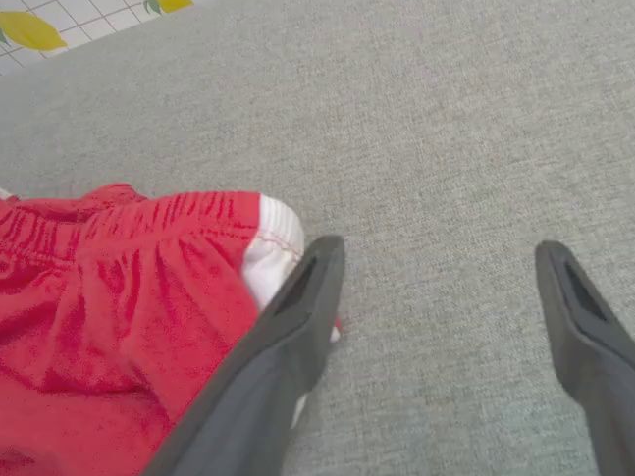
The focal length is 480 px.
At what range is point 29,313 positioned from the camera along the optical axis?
18.7 centimetres

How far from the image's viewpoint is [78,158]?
0.268 m

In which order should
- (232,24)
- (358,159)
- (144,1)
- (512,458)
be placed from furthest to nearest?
(144,1) > (232,24) > (358,159) > (512,458)

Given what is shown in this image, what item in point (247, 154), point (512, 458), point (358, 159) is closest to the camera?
point (512, 458)

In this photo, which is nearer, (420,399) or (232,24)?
(420,399)

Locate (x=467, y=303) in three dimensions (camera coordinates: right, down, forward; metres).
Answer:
(0.047, 0.021, 0.149)

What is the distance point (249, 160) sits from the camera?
221 mm

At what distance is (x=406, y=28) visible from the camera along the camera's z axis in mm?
234

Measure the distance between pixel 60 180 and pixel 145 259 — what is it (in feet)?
0.386

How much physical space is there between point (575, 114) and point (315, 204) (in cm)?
10.7

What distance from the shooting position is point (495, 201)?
163mm

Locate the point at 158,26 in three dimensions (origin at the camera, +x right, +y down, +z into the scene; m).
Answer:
(-0.102, -0.138, 0.332)

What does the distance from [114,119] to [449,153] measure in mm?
189

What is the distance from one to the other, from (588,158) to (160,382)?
0.157 meters

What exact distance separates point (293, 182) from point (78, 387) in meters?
0.101

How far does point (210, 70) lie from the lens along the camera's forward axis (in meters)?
0.275

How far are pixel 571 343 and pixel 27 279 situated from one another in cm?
18.8

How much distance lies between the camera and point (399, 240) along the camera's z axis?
0.170 metres

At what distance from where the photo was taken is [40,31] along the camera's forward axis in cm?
85.4

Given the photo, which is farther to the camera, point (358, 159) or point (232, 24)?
point (232, 24)

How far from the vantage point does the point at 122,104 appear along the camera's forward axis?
28.7 cm

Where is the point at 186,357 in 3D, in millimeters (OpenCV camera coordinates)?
(-38, 36, 159)
